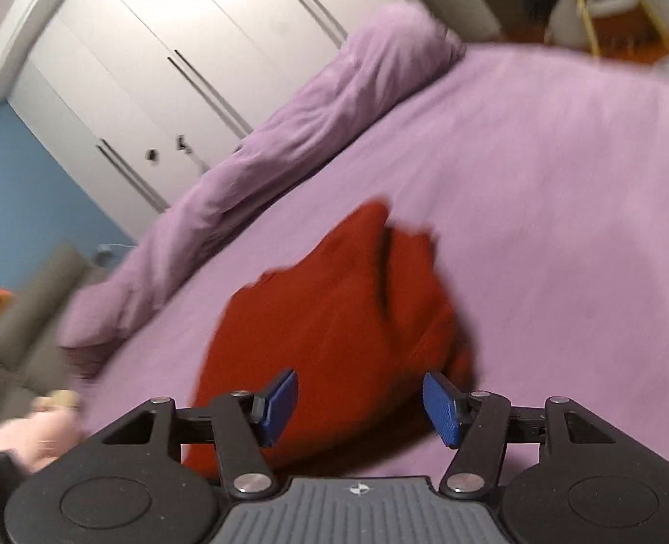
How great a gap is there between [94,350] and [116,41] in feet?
6.096

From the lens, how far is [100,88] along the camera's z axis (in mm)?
1728

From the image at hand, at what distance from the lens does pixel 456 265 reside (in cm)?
23.0

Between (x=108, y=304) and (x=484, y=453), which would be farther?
(x=108, y=304)

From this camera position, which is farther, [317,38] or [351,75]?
[317,38]

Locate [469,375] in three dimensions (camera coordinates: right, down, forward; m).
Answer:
(0.064, 0.049, 0.158)

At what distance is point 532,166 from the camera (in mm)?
239

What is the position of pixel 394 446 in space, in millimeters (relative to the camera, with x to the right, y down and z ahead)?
(27, 79, 148)

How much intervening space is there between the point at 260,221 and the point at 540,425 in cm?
71.9

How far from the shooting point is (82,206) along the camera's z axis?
79.99 inches

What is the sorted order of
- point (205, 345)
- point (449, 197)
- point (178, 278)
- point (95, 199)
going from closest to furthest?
point (449, 197), point (205, 345), point (178, 278), point (95, 199)

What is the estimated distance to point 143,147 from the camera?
198.4 centimetres

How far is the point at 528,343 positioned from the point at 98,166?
8.743ft

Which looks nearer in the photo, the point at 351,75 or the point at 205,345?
the point at 205,345

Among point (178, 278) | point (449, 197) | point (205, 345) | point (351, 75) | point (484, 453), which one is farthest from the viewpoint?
point (178, 278)

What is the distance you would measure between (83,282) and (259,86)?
1.454m

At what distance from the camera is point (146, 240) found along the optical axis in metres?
0.996

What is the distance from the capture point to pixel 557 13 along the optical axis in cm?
122.7

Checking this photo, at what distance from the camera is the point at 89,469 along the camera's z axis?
0.049 m

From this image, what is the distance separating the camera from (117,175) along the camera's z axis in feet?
6.788

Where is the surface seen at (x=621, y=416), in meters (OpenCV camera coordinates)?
(0.106, 0.052, 0.093)

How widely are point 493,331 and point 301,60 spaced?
2005 millimetres

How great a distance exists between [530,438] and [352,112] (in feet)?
2.412
